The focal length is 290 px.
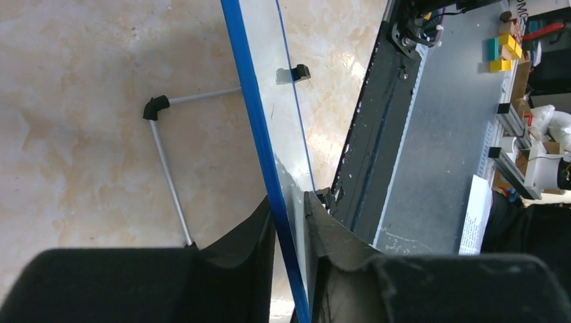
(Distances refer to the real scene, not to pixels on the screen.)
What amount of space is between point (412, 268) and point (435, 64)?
60.4cm

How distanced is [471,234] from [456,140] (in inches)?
9.29

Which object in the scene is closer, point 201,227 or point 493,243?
point 201,227

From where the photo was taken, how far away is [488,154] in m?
0.74

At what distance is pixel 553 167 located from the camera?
2.871 ft

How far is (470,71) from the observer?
25.12 inches

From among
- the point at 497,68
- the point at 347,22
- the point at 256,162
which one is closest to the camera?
the point at 256,162

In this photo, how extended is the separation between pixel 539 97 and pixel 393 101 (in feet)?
13.38

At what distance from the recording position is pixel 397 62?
462mm

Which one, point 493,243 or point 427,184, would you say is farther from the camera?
point 493,243

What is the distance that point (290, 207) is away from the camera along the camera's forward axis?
0.13 metres

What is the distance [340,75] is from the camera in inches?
15.27

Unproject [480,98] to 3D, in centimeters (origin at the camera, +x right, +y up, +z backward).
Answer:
(45.1, 15.0, -68.4)

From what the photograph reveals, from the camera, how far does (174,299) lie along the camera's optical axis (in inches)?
1.19

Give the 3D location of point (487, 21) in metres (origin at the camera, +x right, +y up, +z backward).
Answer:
(0.463, 0.329, -0.676)

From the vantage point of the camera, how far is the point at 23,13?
19.2 centimetres

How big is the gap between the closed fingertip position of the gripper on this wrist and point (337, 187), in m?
0.26

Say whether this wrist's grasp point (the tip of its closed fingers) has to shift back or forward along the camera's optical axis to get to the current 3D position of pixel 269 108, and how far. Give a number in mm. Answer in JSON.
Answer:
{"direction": "back", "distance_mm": 29}

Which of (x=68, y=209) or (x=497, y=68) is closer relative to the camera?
(x=68, y=209)

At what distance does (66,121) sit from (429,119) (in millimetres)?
537

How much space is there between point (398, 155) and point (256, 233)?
43.5 centimetres

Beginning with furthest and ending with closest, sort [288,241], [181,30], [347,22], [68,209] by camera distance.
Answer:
[347,22], [181,30], [68,209], [288,241]

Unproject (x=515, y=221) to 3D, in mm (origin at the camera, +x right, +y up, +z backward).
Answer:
(741, -198, -947)

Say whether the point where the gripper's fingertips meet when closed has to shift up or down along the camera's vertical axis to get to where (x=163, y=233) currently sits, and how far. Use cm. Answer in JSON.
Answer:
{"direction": "down", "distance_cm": 4.5}

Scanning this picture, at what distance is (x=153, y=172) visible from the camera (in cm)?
25.1

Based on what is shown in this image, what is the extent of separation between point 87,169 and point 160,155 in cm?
5.4

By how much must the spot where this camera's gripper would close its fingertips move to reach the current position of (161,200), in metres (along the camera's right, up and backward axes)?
(-0.114, -0.015, -0.107)
